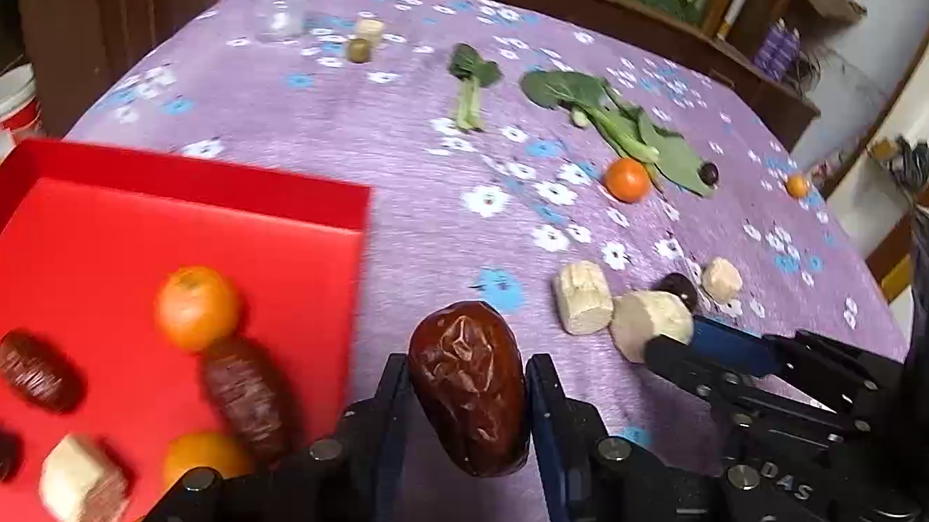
> Which way, right or left in the image, would the dark brown wrinkled fruit @ (465, 368) be shoved if the orange @ (196, 305) were pushed straight into it?
a: right
b: left
a
> Is it untrue that the dark brown wrinkled fruit @ (465, 368) is not left of the orange @ (196, 305)?
a: yes
b: no
b
